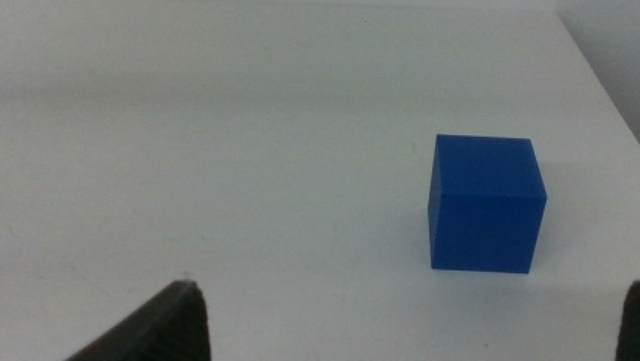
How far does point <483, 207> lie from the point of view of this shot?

approximately 30.3 cm

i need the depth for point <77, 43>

approximately 53.2 cm

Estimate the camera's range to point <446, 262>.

approximately 32.8 cm

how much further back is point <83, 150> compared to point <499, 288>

approximately 9.2 cm

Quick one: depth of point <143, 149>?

approximately 41.7 cm

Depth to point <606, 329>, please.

approximately 30.2 cm

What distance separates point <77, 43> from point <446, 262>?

approximately 35.3 cm

